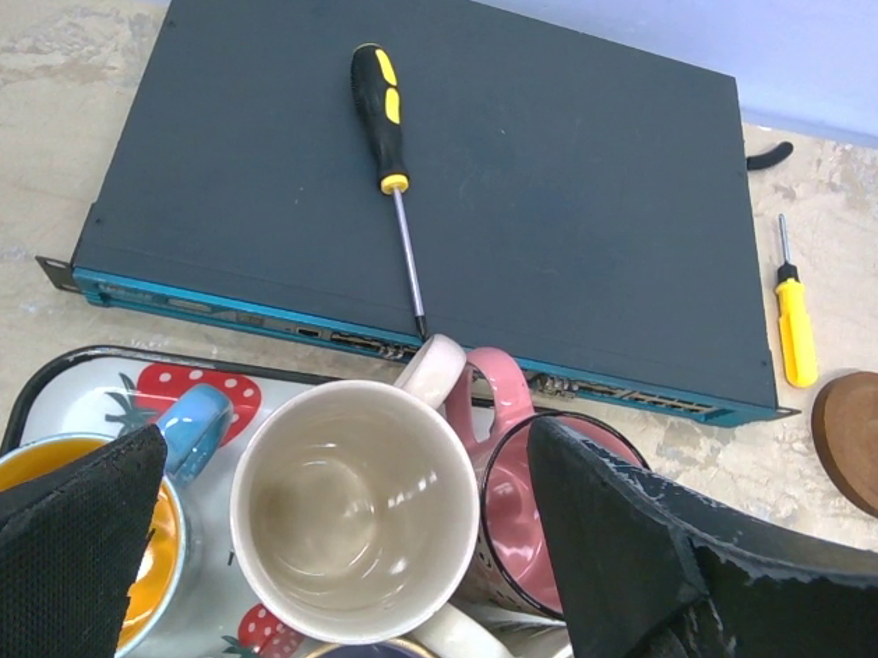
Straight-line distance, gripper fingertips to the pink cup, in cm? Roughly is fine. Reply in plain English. About 12 centimeters from the pink cup.
